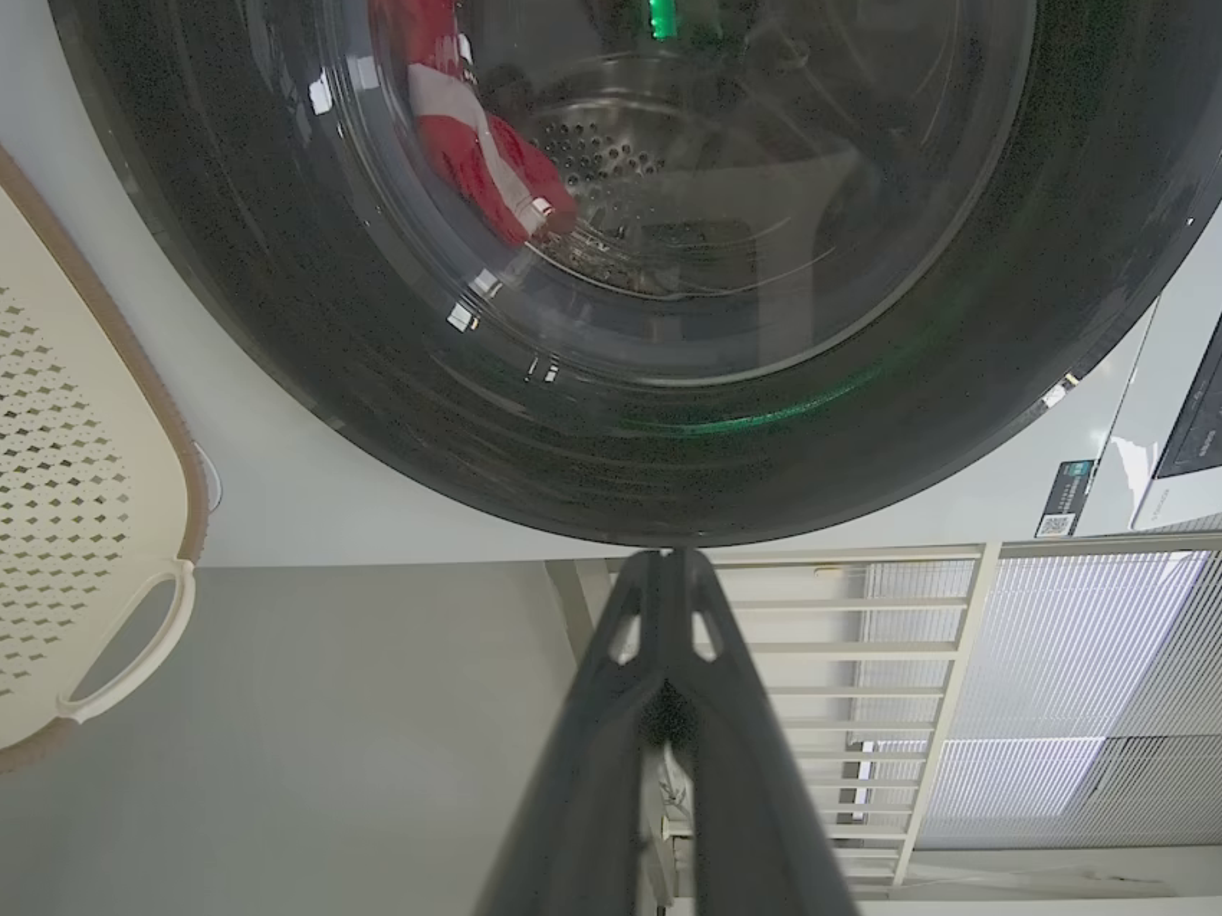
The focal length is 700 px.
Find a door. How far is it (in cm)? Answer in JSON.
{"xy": [319, 327], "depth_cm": 36.1}
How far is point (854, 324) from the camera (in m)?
0.381
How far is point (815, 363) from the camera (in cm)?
38.8
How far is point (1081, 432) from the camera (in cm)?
43.0
